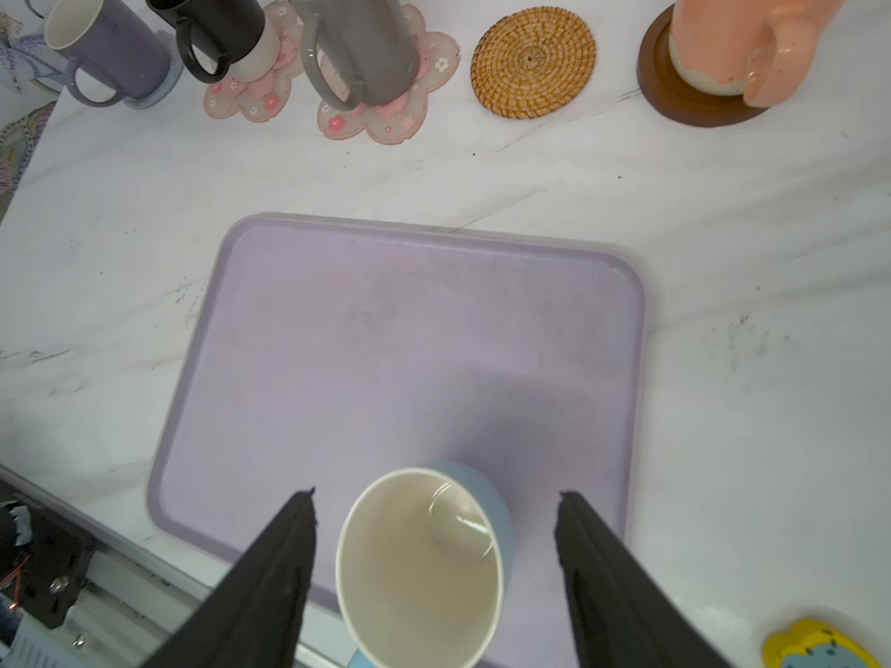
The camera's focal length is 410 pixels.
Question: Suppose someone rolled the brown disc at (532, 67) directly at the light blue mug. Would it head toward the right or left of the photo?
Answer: left

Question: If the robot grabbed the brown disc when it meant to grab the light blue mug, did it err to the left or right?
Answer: right

